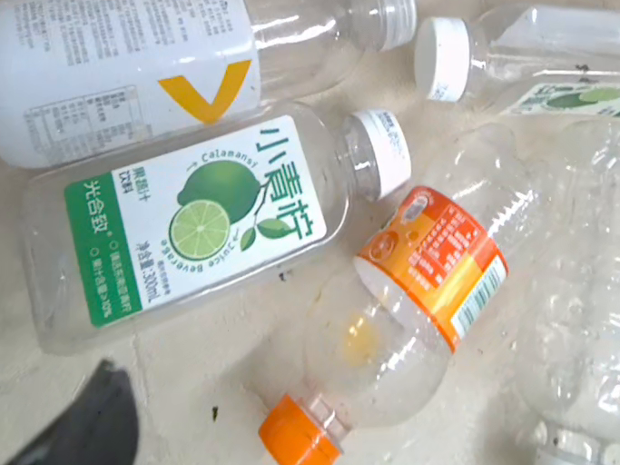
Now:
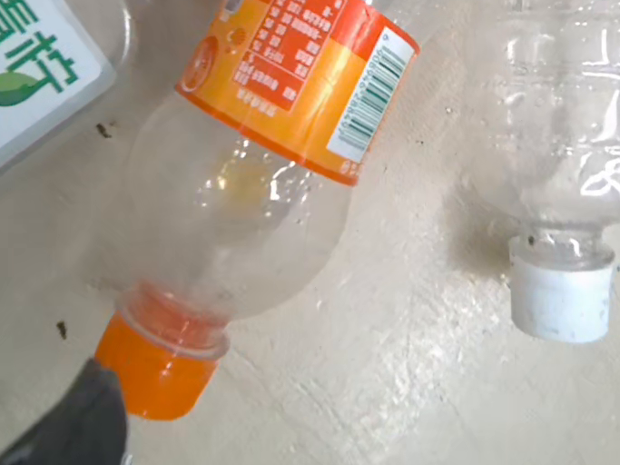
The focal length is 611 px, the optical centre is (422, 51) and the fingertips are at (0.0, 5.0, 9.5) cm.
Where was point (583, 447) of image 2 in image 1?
out of view
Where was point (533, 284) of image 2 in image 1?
out of view
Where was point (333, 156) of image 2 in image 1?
[452, 328]
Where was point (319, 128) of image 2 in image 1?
[449, 307]
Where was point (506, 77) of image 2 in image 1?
[546, 321]
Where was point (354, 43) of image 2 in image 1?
[478, 259]
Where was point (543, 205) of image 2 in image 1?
[567, 411]
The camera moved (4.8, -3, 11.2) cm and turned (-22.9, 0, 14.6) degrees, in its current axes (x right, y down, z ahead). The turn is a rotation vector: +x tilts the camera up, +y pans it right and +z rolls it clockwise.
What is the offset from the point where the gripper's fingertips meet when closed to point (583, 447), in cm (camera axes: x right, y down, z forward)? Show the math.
In image 1: out of view, so can't triangulate
Depth: about 22.4 cm
Right of the camera: about 5.9 cm
Down from the camera: about 13.6 cm
Offset = (right, down, depth) - fingertips = (5.9, 13.6, 22.4) - (0.0, 5.0, 9.5) = (5.9, 8.6, 12.9) cm
Is that point where the fingertips would close? no
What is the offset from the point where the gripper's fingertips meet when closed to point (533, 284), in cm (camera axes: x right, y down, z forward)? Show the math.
In image 1: out of view, so can't triangulate
Depth: about 18.0 cm
Right of the camera: about 3.3 cm
Down from the camera: about 6.5 cm
Offset = (right, down, depth) - fingertips = (3.3, 6.5, 18.0) - (0.0, 5.0, 9.5) = (3.3, 1.5, 8.5) cm
Is that point where the fingertips would close? no
